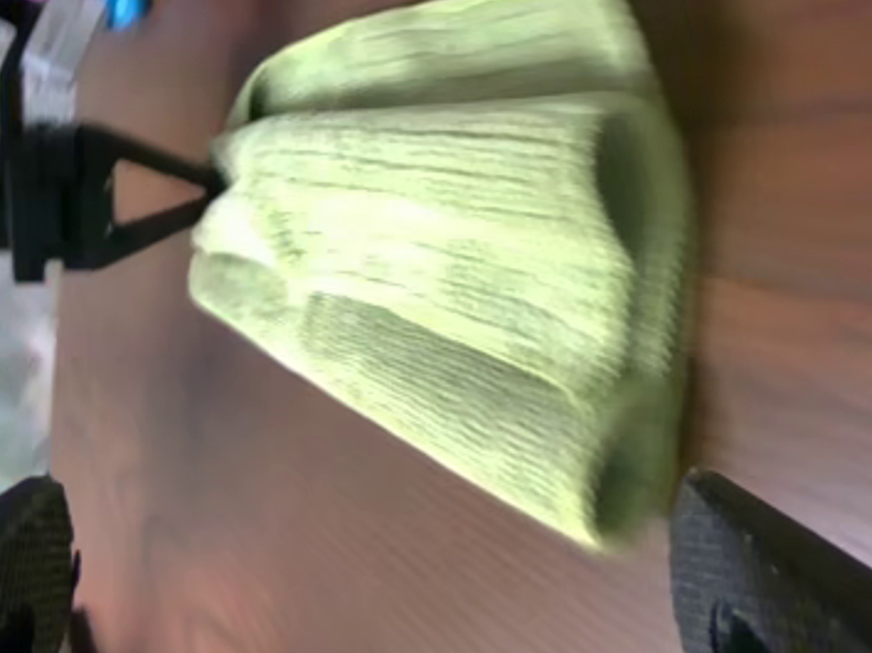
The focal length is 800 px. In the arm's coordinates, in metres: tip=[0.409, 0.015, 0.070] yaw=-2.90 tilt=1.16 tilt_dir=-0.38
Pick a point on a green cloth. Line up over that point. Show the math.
Green cloth: pixel (442, 240)
Where the gripper would land: (792, 487)
Offset right in the image ≈ -0.081 m
Offset up in the image ≈ 0.050 m
Image right, in the arm's axes = (cos(yaw), sin(yaw)) = (cos(-2.90), sin(-2.90)) = (-0.971, -0.239)
Image up, in the arm's axes = (-sin(yaw), cos(yaw)) = (0.239, -0.971)
Move = offset right · image right + offset up · image up = -0.081 · (-0.971, -0.239) + 0.050 · (0.239, -0.971) = (0.091, -0.029) m
Target = tip + move = (0.409, 0.015) + (0.091, -0.029) = (0.500, -0.014) m
Distance to move = √(0.091² + (-0.029)²) = 0.096 m
Lined up before the move (within 0.02 m)? 0.096 ≥ 0.02, so no
